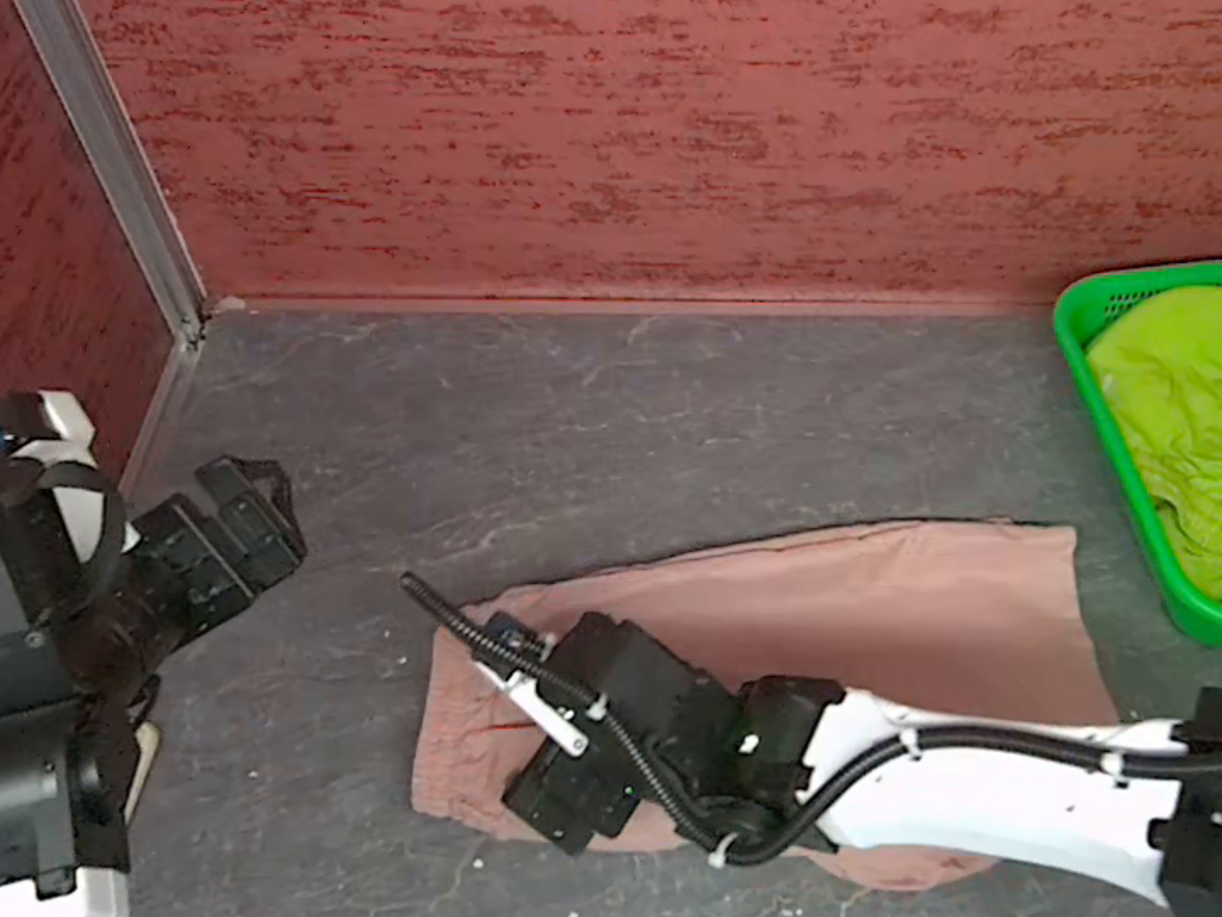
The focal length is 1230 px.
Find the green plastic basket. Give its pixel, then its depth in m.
(1088, 309), 1.130 m
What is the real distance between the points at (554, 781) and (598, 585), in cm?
22.6
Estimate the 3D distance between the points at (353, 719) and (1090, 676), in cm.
58.3
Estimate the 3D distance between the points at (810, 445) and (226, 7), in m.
0.62
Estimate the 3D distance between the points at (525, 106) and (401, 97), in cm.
10.8
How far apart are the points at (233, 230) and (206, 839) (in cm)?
58.5
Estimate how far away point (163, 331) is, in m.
1.26
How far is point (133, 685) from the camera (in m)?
0.54
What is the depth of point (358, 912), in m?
0.86
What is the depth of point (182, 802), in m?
0.91
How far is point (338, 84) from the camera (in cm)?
106.4
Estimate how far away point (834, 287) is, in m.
1.25
